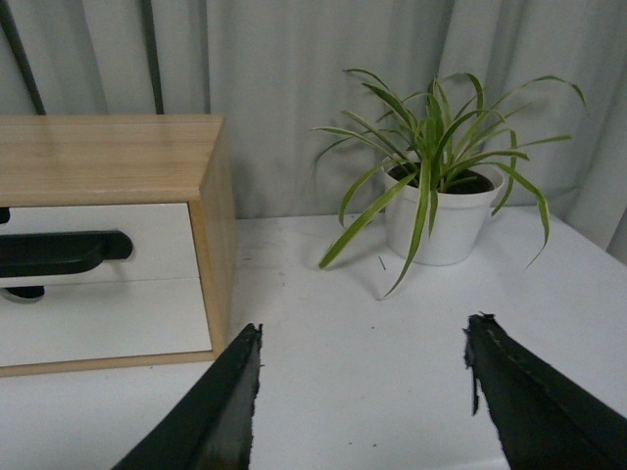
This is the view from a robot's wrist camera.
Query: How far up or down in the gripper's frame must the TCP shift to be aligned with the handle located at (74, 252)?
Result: down by 9.4 cm
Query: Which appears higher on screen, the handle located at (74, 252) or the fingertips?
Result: the handle located at (74, 252)
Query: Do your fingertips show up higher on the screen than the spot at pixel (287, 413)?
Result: yes
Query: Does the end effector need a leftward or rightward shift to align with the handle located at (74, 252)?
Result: left
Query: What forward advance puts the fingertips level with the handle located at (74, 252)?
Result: 18.8 cm
